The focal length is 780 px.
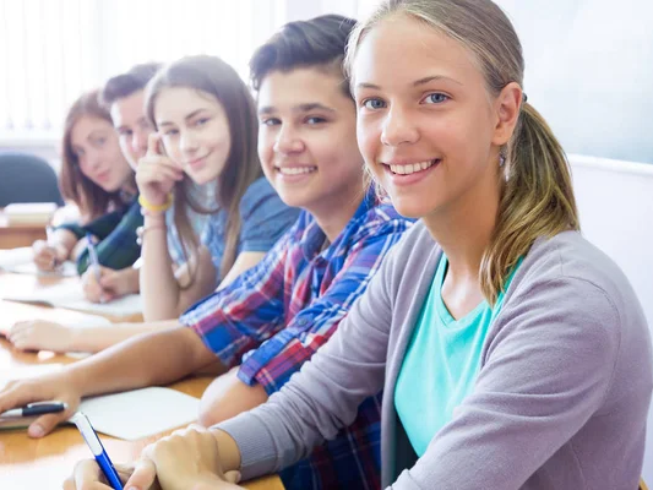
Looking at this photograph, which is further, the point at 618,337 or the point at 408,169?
the point at 408,169

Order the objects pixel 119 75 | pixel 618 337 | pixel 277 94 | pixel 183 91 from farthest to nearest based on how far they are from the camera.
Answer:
pixel 119 75
pixel 183 91
pixel 277 94
pixel 618 337

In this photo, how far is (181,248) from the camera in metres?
2.24

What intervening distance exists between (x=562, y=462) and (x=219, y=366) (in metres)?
0.84

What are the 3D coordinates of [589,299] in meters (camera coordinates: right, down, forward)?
(0.25, 0.05, 0.75)

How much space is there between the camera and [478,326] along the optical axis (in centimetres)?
94

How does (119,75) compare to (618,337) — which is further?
(119,75)

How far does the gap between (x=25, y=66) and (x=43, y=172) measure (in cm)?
140

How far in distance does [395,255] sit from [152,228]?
43.9 inches

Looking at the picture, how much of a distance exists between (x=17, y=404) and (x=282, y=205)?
2.55 feet

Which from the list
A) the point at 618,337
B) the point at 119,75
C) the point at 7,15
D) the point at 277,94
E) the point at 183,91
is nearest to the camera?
the point at 618,337

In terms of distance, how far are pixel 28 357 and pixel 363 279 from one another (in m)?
0.72

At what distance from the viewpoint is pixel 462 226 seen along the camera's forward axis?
973 mm

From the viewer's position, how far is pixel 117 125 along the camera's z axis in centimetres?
231

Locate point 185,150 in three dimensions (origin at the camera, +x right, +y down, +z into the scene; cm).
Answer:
(-34, -23, 189)

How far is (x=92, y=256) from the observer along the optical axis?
222 cm

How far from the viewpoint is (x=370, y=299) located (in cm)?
115

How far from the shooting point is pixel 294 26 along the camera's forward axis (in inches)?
53.8

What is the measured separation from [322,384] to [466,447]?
15.9 inches

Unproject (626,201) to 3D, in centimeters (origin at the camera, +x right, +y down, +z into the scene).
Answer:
(60, -9, 158)

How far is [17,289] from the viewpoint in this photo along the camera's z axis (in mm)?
2110

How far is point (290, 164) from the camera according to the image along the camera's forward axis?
136 centimetres

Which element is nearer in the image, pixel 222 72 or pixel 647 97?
pixel 647 97
